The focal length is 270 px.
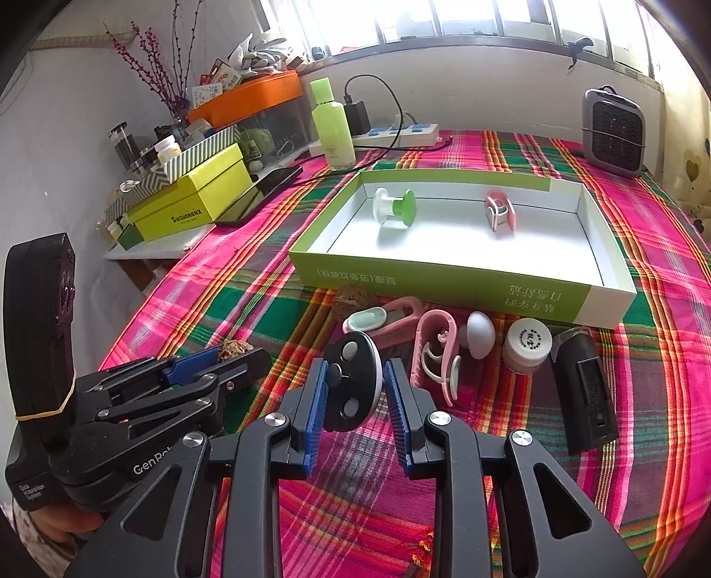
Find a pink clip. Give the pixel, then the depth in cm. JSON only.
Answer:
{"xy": [500, 210], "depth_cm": 21.1}

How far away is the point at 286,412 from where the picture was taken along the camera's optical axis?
81 millimetres

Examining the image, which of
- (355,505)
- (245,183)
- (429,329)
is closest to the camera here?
(355,505)

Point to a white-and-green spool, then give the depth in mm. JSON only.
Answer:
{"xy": [393, 208], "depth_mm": 236}

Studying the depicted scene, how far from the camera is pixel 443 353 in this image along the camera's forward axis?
0.467 ft

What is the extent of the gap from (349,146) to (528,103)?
17.02 inches

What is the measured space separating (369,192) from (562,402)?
0.897 ft

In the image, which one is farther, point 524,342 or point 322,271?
point 322,271

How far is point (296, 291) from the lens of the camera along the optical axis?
0.224 metres

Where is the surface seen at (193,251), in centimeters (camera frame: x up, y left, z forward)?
(6.9, 23.2, 34.8)

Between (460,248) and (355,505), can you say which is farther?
(460,248)

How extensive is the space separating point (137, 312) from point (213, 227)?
0.178m

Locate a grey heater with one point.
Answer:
[615,127]

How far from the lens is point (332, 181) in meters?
0.376

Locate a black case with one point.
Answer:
[585,391]

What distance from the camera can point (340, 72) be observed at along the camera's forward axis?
1.648 feet

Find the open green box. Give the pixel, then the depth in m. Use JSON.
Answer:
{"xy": [449, 277], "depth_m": 0.154}

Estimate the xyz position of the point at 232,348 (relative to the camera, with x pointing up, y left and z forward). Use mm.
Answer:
(-32, 77, 162)

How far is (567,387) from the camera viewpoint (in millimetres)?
103

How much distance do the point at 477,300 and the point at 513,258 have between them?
0.064 meters

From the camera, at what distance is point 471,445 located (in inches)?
2.45

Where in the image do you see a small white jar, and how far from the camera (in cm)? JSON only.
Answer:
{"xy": [528, 344], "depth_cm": 12.0}

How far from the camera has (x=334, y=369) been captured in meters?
0.115
